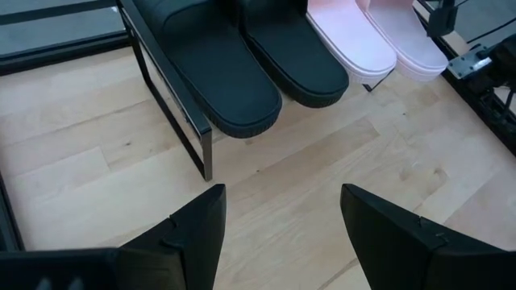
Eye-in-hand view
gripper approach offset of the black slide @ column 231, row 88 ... 6.3 in
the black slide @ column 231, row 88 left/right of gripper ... Left
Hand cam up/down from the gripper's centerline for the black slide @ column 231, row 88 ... Up
